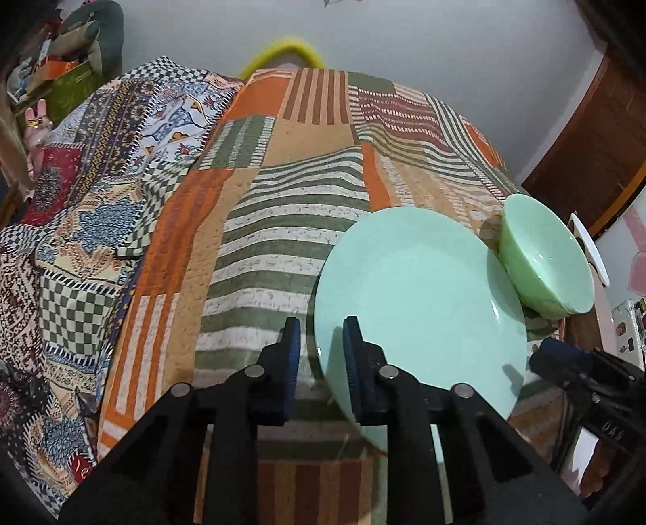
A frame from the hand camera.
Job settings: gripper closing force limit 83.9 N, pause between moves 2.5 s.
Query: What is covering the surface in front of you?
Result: Patterned, striped patchwork cloth
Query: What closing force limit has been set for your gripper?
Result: The gripper closing force limit is 83.9 N.
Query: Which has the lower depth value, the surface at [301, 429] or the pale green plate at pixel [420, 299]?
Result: the surface at [301, 429]
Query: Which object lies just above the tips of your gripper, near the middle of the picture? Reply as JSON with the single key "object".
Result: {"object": "plate"}
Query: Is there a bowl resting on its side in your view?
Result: Yes, a tilted bowl
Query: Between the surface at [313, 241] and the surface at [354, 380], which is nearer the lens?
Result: the surface at [354, 380]
